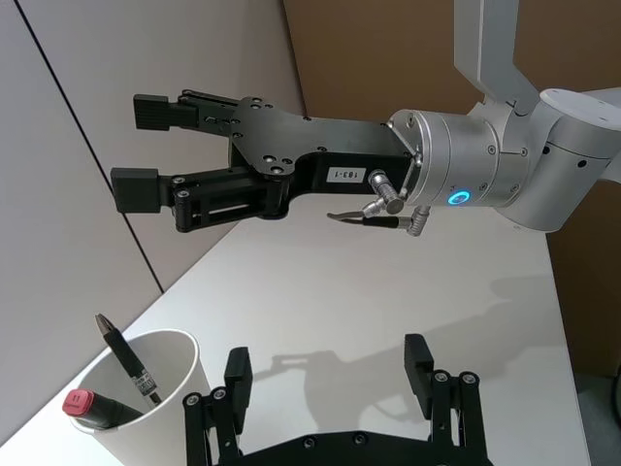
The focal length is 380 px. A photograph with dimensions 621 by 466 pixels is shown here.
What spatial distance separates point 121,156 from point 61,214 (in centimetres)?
10.7

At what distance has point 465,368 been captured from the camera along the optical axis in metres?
0.35

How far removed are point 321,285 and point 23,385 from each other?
339mm

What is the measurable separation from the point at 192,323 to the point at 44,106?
0.29 m

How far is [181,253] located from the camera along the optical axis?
1.936 ft

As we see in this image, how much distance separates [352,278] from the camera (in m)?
0.50

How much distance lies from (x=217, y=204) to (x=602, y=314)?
98.3cm

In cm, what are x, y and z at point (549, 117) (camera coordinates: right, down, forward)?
(14.0, -6.5, 22.4)

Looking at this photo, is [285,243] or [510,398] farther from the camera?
[285,243]

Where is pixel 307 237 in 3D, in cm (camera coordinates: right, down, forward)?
(-0.8, 1.6, 62.1)

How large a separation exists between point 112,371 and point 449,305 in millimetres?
339

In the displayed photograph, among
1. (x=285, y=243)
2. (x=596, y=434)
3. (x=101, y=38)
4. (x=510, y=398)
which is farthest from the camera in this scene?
(x=596, y=434)

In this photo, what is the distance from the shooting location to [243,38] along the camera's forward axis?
704 mm

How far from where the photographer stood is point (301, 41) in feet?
2.69

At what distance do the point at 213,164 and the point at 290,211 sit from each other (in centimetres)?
16.5

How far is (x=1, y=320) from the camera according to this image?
0.37 metres

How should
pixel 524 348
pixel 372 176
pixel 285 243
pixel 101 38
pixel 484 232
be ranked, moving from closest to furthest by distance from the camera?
pixel 372 176 < pixel 524 348 < pixel 101 38 < pixel 484 232 < pixel 285 243

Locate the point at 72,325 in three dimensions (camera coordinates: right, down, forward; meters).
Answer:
(-0.275, 0.113, 0.435)

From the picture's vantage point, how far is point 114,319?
1.591 ft

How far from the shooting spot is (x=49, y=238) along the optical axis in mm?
412

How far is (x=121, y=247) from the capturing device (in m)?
0.49

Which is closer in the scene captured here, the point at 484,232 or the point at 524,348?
the point at 524,348
